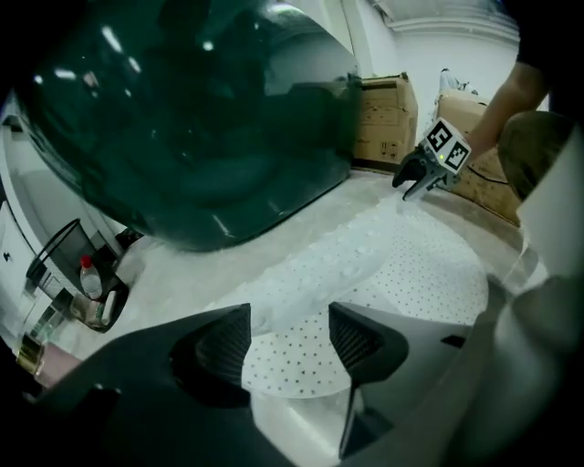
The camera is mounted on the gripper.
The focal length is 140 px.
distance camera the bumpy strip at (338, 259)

10.3 inches

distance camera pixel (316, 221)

15.1 inches

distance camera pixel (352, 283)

8.5 inches

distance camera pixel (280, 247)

12.6 inches

